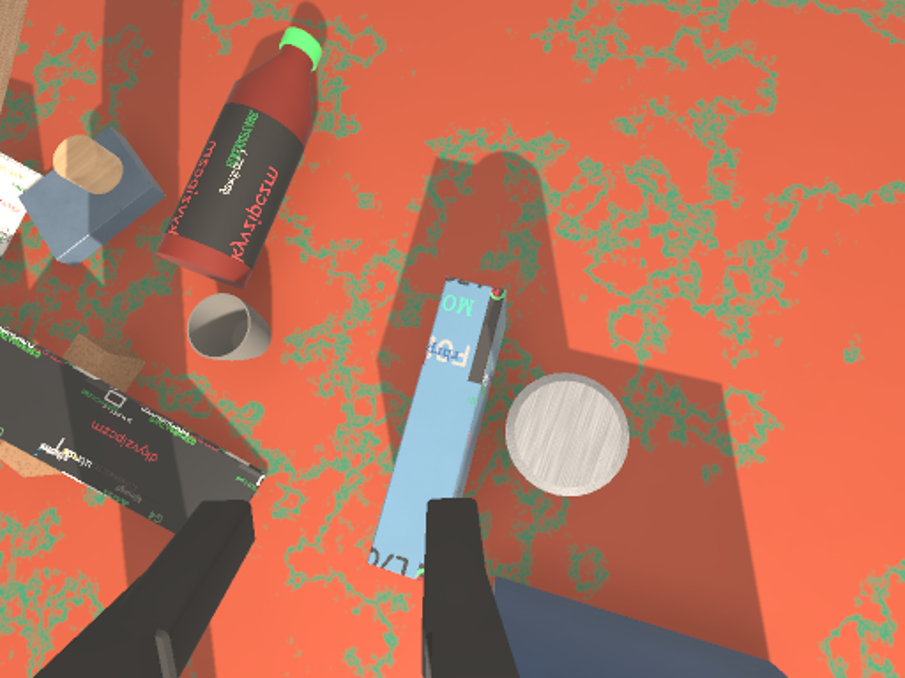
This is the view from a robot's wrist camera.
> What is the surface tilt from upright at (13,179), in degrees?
0
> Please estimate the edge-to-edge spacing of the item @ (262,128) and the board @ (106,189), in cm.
5
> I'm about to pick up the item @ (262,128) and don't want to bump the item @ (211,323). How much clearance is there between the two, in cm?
1
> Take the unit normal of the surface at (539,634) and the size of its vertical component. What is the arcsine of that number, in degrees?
0
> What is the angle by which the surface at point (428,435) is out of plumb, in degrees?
90
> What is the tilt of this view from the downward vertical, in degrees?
13
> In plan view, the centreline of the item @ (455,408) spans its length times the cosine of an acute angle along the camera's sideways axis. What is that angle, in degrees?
75
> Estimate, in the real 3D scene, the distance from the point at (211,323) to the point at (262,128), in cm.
15
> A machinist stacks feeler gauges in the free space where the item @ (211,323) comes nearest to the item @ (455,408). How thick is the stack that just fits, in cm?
13
